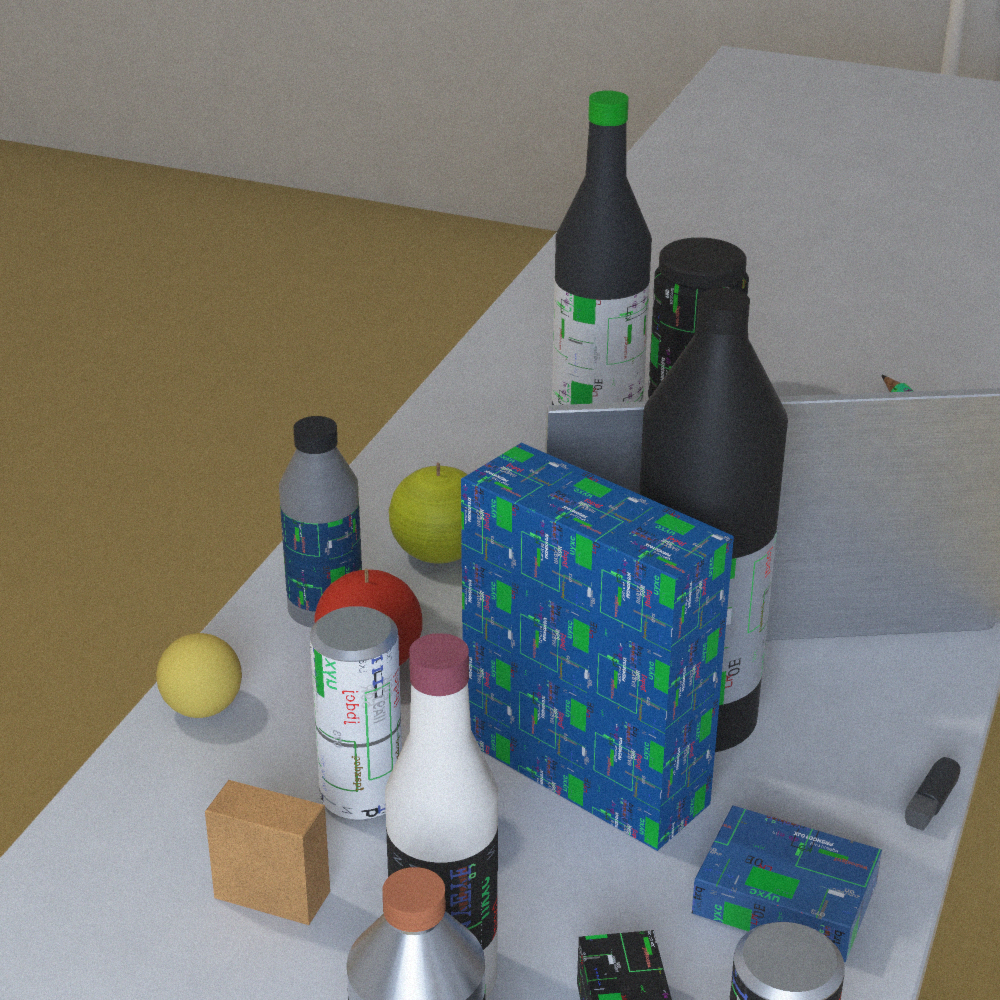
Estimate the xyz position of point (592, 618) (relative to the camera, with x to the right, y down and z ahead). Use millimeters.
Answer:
(55, 70, 1084)

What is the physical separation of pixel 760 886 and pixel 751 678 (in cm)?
16.8

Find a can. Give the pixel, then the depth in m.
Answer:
(356, 709), 1.103 m

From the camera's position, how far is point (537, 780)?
1.185 metres

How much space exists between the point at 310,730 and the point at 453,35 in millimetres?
2676

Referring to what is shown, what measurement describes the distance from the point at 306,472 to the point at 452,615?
0.161 meters

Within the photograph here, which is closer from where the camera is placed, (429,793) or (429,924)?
(429,924)

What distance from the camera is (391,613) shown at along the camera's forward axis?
1.244m

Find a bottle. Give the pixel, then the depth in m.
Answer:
[446, 794], 0.946 m

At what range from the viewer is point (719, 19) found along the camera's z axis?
11.345 ft

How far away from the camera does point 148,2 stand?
3.900 m

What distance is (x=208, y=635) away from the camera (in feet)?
4.035

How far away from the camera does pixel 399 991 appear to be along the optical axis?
877mm

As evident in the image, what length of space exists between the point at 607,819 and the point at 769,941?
0.887ft

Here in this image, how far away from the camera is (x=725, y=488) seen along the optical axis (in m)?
1.101

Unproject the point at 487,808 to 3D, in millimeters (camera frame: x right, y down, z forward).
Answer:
(-7, 161, 961)

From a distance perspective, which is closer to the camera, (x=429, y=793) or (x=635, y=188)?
(x=429, y=793)

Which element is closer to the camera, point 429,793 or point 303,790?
point 429,793

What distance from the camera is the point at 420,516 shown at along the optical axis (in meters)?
1.355
